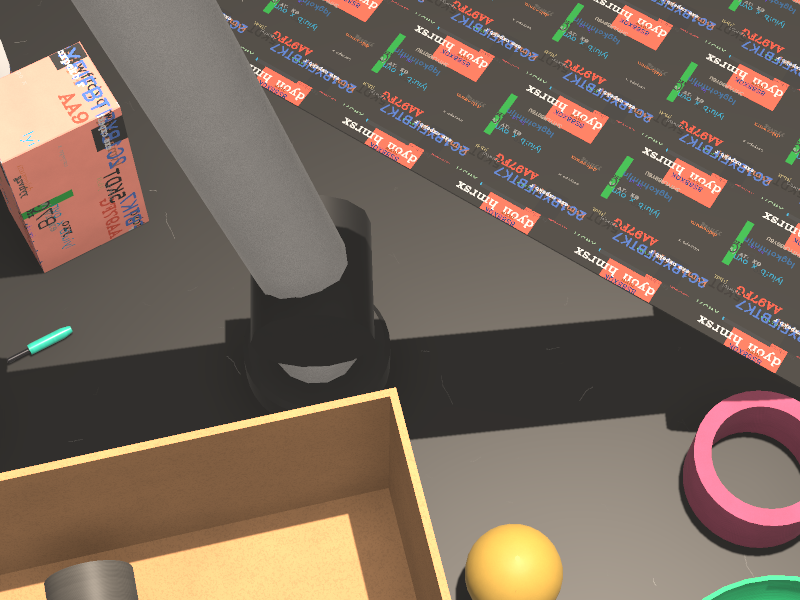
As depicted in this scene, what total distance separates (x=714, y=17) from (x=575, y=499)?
1.270 m

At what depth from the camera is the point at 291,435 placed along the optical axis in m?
1.055

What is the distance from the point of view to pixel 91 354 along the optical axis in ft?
4.046

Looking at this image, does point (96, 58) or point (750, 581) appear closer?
point (750, 581)

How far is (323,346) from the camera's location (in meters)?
1.100

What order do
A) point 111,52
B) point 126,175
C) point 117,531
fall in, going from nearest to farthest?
point 111,52, point 117,531, point 126,175

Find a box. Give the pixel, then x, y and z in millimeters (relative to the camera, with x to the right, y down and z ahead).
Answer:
[66,158], at (-232, -99, 1155)

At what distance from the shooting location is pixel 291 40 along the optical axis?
227.1 cm

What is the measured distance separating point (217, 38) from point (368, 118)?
1378mm

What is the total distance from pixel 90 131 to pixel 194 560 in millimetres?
307

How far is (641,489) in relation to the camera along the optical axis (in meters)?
1.191

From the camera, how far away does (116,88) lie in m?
1.338

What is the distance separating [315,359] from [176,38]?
0.351m

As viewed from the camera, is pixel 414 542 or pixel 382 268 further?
pixel 382 268

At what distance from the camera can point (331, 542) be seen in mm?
1167

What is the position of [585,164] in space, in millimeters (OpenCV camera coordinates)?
(245, -179, 2188)

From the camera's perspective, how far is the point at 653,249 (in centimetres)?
213.3

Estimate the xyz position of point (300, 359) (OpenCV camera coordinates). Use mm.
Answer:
(-67, 40, 1117)
